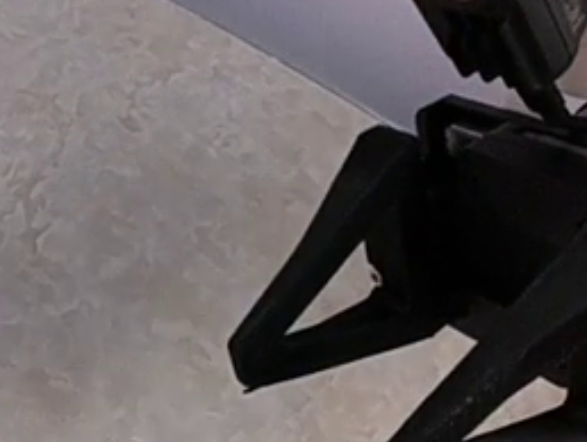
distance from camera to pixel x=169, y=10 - 73.7cm.
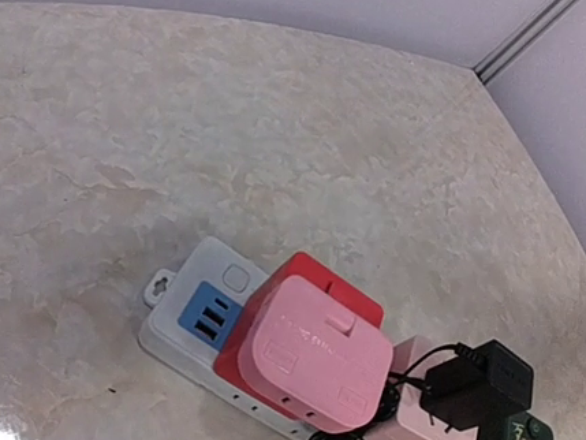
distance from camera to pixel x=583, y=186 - 72.2cm.
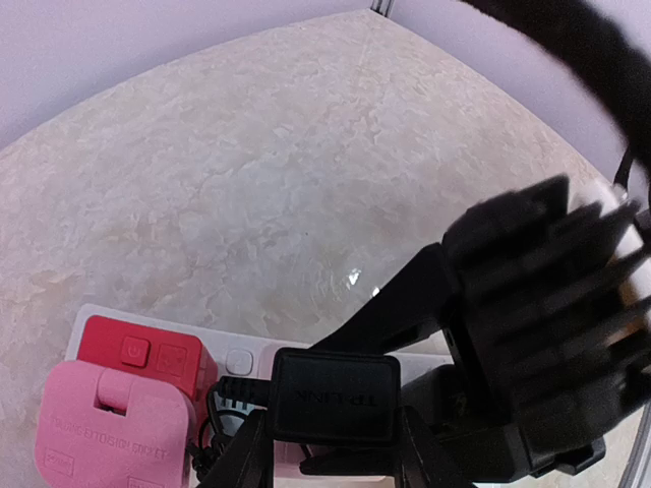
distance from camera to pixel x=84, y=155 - 29.5cm.
